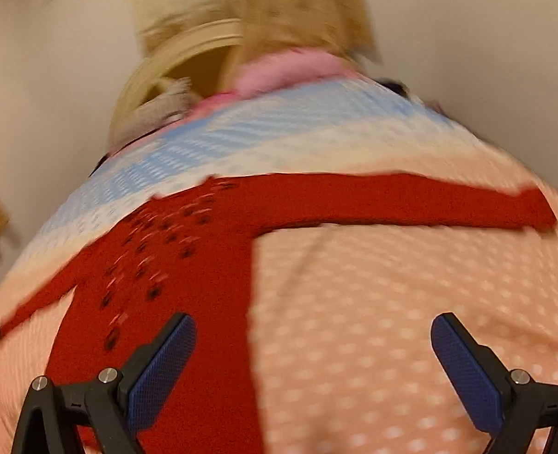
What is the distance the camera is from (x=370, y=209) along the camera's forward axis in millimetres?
330

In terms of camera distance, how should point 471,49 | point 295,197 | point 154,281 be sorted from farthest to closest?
1. point 471,49
2. point 295,197
3. point 154,281

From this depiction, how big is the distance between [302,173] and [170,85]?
1.619 metres

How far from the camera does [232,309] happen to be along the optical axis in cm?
26.2

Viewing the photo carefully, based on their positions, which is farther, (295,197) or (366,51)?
(366,51)

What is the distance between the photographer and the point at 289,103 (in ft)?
3.165

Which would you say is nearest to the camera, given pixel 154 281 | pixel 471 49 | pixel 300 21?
pixel 154 281

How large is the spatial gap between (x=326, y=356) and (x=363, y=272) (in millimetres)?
92

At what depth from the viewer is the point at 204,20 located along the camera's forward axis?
1425mm

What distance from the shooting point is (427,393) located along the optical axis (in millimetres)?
151

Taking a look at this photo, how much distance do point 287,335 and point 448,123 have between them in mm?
591

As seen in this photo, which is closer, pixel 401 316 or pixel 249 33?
pixel 401 316

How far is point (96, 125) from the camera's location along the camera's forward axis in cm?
177.4

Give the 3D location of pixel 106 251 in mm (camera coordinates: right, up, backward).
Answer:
(-322, -43, -460)

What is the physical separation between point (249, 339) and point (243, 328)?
11mm

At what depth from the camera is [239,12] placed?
1.353 metres

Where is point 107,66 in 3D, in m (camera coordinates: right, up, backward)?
(-1.265, 1.136, -1.536)

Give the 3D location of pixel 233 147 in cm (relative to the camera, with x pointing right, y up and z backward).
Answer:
(-12.2, 20.4, -71.5)

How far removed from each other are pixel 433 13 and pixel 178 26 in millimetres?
1647

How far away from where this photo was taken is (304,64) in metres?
1.214

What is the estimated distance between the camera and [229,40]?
4.835 ft

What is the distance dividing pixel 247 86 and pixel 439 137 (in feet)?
3.442

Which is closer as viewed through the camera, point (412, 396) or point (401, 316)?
point (412, 396)
